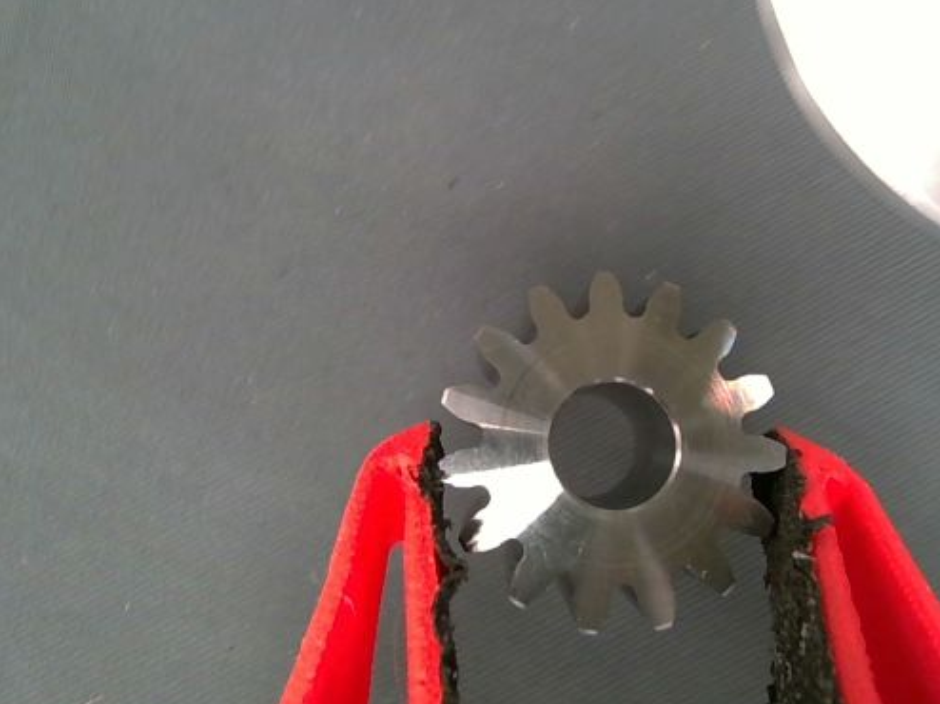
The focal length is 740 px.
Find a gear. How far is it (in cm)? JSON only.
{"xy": [598, 550], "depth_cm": 8.7}
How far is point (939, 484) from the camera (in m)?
0.134
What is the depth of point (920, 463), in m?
0.135
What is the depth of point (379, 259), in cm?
14.0
